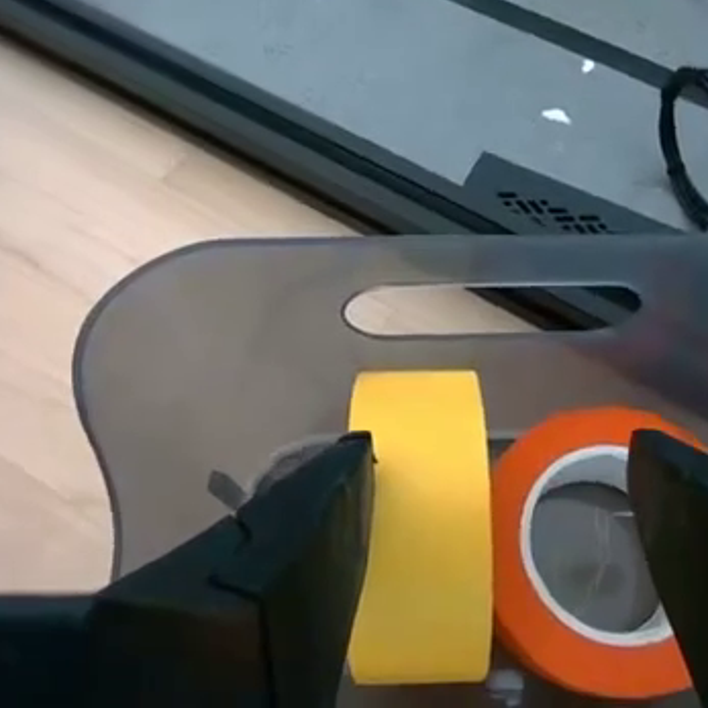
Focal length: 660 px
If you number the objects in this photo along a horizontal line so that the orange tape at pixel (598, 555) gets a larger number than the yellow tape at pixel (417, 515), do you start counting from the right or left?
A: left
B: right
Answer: A: left
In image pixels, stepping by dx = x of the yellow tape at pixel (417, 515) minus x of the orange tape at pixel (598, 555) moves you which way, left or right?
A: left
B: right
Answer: A: left
